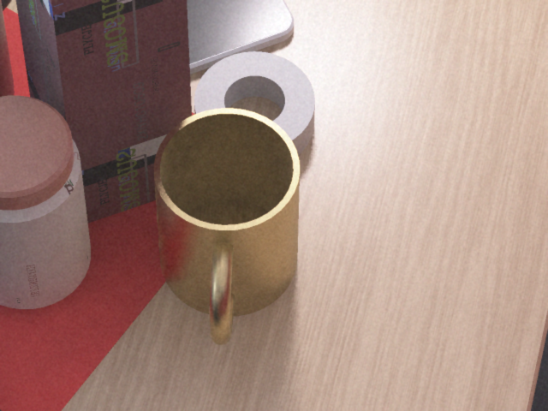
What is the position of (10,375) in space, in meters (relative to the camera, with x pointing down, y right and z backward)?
(0.084, -0.130, -1.152)

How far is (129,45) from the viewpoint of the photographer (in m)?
1.087

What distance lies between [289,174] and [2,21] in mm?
172

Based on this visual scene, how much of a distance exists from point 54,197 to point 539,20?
1.041 feet

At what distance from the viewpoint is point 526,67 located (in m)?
1.254

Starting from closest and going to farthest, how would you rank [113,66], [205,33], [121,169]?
[113,66] < [121,169] < [205,33]

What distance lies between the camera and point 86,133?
44.53 inches

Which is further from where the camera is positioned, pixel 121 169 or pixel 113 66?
pixel 121 169

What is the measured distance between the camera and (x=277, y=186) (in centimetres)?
117.0

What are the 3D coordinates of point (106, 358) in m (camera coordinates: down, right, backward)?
(0.076, -0.083, -1.158)

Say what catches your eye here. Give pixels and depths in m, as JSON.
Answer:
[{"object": "mug", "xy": [227, 189], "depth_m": 1.194}]

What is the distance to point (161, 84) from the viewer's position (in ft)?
3.682

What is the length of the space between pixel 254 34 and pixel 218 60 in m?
0.024

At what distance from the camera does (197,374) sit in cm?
115.3

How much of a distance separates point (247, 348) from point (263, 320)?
1.8 centimetres

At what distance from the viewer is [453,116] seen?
4.056ft

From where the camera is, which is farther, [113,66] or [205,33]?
[205,33]

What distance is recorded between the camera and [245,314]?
117.1 cm
